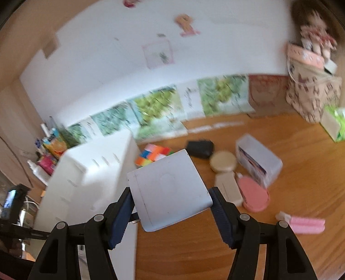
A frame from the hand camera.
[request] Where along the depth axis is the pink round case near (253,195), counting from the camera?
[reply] Around 7.5 inches
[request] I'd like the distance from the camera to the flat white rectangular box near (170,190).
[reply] Around 4.0 inches
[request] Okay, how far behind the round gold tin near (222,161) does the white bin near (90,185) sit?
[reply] Around 2.5 inches
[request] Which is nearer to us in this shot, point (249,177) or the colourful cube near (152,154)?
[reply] Point (249,177)
